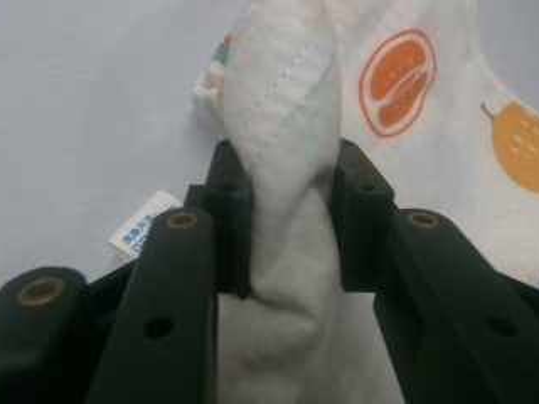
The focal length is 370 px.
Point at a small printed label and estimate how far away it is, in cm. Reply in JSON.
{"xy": [127, 239], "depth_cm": 9.7}
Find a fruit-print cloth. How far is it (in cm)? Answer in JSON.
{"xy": [362, 71], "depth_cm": 9.9}
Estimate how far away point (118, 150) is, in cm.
10.3
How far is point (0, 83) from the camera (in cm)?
10.2
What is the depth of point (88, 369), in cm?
6.1
